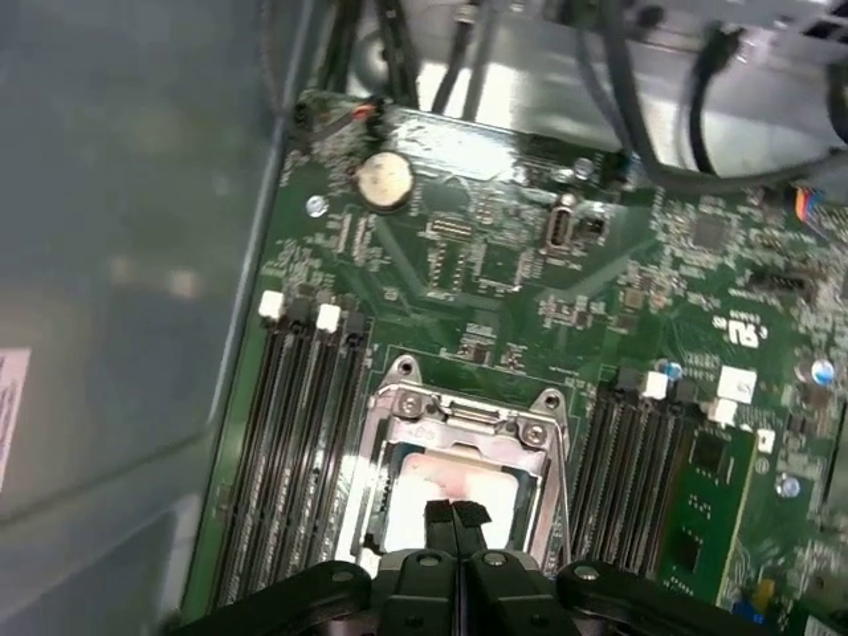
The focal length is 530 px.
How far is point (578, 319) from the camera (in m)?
0.20
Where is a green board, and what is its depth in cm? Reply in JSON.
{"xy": [460, 284], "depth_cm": 19.8}
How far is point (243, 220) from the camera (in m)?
0.18
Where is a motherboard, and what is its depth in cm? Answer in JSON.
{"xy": [554, 341], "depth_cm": 19.7}
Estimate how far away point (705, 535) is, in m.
0.17
